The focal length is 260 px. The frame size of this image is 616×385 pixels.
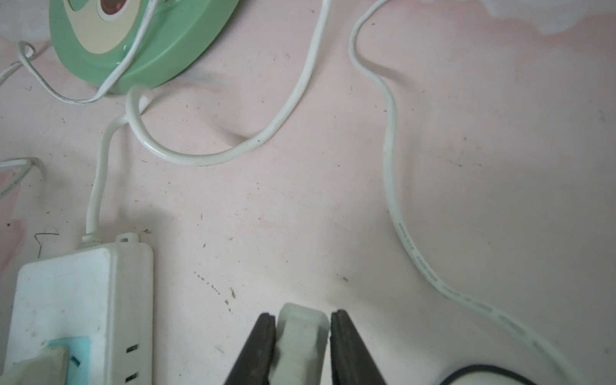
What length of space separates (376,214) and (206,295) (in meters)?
0.109

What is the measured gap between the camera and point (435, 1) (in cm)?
15.3

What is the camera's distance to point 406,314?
0.416 ft

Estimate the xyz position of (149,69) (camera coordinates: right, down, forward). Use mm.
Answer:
(-115, -83, 180)

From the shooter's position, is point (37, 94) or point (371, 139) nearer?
point (371, 139)

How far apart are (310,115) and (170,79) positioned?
0.123 meters

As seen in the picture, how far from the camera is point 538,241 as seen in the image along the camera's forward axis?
4.69 inches

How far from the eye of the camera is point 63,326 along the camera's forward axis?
0.142m

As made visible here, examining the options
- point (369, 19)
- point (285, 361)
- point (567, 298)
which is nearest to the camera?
point (285, 361)

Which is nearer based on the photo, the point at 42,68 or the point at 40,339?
the point at 40,339

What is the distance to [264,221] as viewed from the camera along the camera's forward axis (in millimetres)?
154

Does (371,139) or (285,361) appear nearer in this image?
(285,361)

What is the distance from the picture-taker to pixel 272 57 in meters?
0.176

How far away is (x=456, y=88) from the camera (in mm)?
140

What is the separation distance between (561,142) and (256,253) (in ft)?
0.530

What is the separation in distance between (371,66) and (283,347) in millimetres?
146

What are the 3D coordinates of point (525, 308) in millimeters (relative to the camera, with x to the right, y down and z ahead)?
(93, 46, 116)

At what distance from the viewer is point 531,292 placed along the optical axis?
11.6 centimetres

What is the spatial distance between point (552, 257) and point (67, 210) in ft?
1.009

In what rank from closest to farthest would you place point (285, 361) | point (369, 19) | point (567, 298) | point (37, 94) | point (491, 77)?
point (285, 361)
point (567, 298)
point (491, 77)
point (369, 19)
point (37, 94)

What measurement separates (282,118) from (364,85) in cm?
5.3

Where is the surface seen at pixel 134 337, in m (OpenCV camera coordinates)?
(-0.098, 0.076, 0.146)

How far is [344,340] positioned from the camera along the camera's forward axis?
80mm
